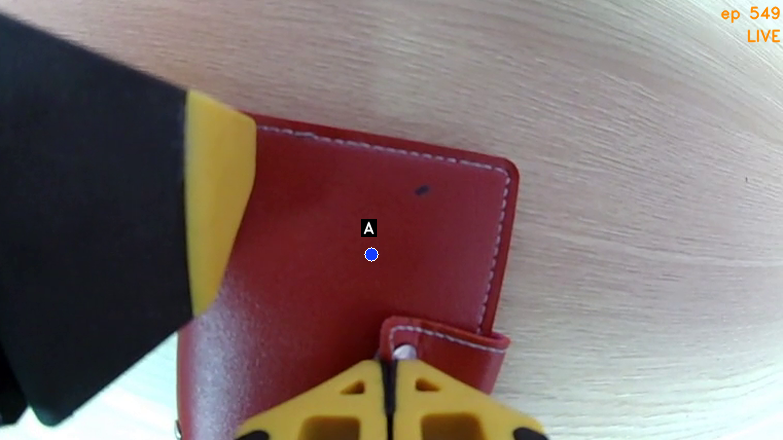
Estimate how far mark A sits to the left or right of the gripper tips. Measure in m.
Left: 0.005m.
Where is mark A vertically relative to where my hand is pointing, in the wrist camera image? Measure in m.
Up: 0.023m.
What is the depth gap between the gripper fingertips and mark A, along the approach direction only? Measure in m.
~0.019m.
